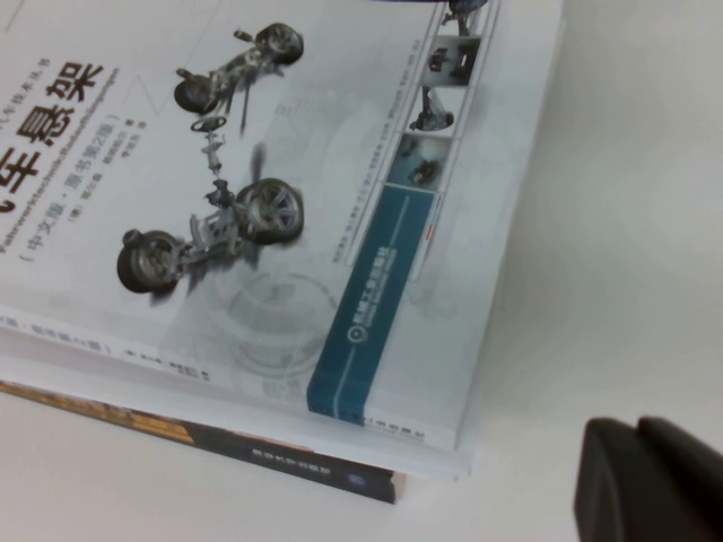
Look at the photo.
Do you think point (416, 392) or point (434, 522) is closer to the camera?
point (416, 392)

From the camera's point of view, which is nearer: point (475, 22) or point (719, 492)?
point (719, 492)

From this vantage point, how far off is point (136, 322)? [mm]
254 millimetres

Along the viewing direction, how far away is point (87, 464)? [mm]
308 millimetres

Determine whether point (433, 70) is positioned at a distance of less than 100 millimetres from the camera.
nope

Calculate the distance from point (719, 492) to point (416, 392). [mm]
140 millimetres

